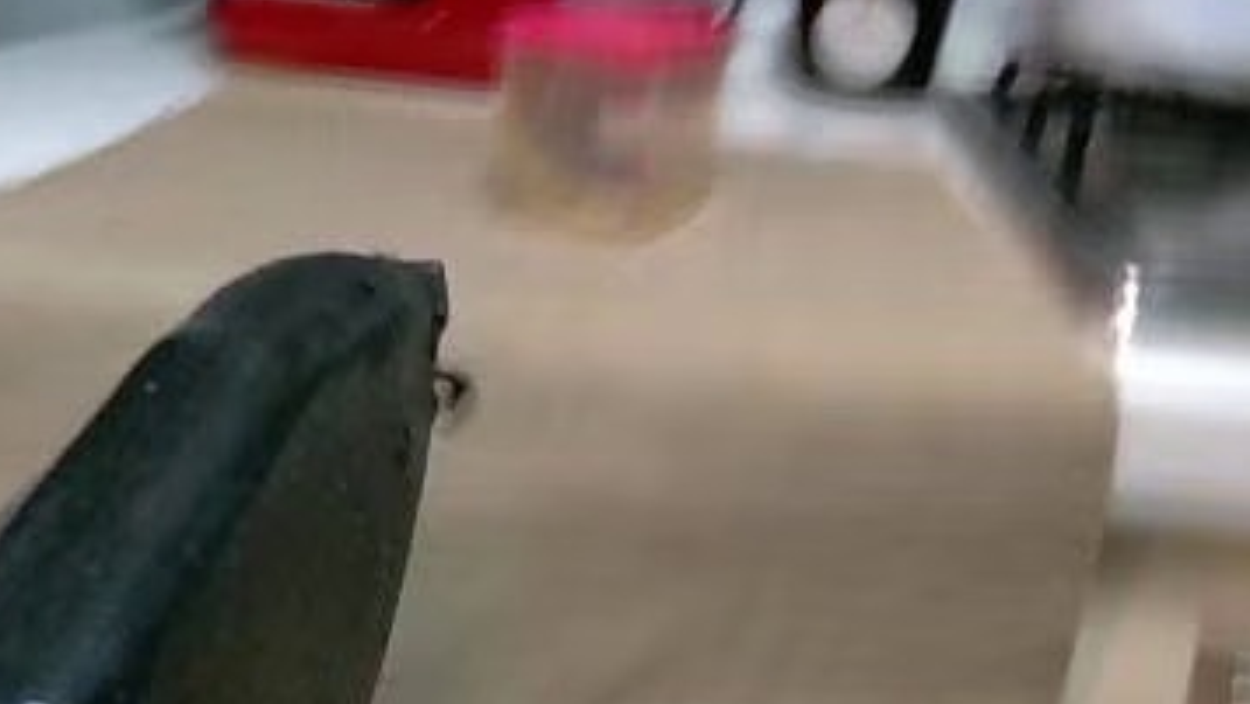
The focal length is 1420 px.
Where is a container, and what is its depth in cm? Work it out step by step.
Location: (607, 106)
Opposite edges: (499, 107), (716, 125)
Apparent size = sqrt((716 - 499)^2 + (125 - 107)^2) = 218 px
Real size: about 7.6 cm
Depth = focal length * real size / apparent size = 1420 * 7.6 / 218 = 49.5 cm
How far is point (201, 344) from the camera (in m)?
0.074
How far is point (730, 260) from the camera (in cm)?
44.4
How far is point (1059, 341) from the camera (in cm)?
40.0
